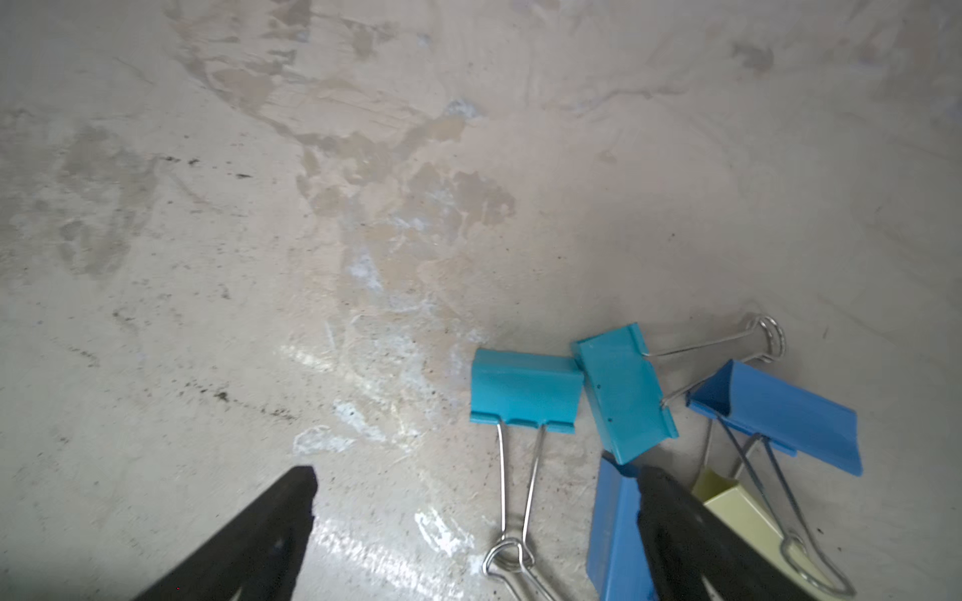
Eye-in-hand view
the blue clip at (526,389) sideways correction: 2.2 centimeters right
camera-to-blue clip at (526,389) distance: 15.6 centimeters
